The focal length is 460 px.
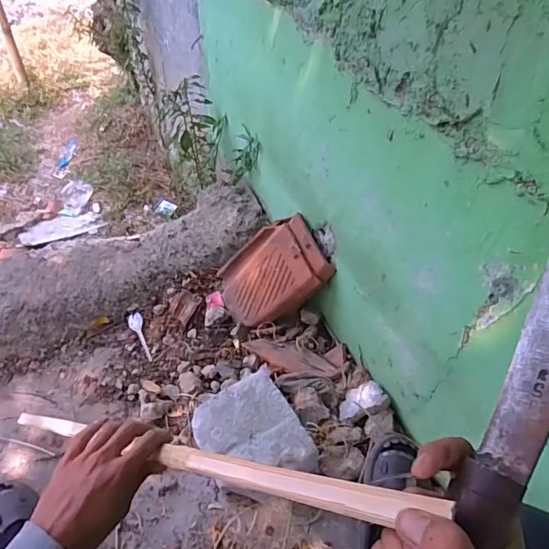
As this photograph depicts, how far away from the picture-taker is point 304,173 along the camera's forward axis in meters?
1.06

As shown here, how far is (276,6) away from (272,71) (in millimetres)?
141

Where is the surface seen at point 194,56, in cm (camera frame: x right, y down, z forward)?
(-27.2, -73.8, 154.3)

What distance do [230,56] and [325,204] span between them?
1.944ft

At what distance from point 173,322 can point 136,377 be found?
6.76 inches

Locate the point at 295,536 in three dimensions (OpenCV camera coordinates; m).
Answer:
(0.039, 0.503, 0.878)

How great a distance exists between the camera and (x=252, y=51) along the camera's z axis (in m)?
1.15

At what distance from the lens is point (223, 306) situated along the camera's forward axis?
125.2 centimetres

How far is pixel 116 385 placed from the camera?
43.72 inches

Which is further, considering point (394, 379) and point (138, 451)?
point (394, 379)

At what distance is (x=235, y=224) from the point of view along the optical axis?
1.34 metres

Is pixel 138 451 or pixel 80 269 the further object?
pixel 80 269

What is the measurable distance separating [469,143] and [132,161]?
84.81 inches

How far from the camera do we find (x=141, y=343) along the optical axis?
1184 mm

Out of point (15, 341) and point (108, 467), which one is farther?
point (15, 341)

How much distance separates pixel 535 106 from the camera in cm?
50.6

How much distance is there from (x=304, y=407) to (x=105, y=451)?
61.1 centimetres

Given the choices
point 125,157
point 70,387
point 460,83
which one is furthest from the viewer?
point 125,157

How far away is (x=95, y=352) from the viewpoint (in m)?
1.17

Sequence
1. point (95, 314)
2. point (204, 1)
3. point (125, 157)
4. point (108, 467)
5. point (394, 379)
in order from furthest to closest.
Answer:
point (125, 157) > point (204, 1) > point (95, 314) > point (394, 379) > point (108, 467)

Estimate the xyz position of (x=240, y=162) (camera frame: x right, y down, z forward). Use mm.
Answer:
(-105, -339, 1385)

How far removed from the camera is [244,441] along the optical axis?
3.028 ft

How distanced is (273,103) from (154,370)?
72.3cm
